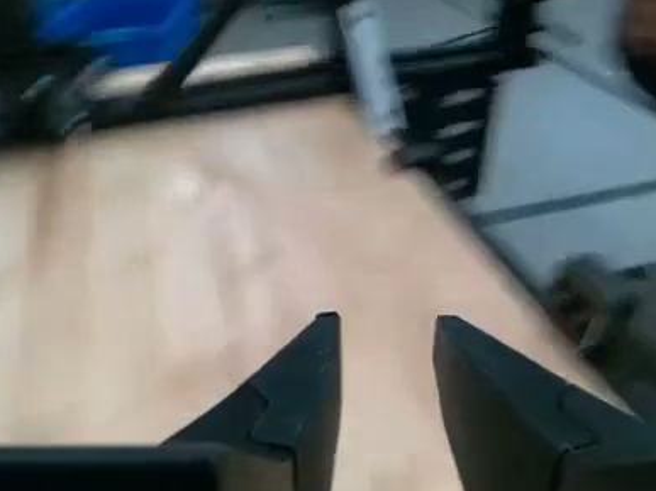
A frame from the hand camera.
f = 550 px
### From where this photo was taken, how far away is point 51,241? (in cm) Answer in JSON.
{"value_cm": 45.7}

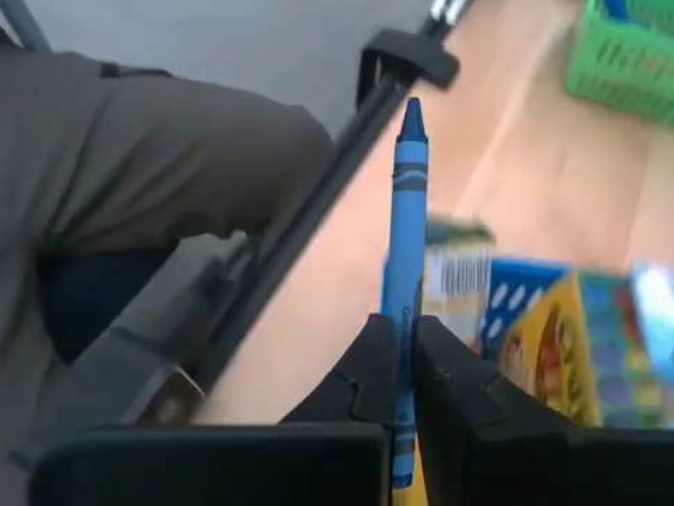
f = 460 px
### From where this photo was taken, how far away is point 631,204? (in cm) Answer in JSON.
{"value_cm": 25.3}

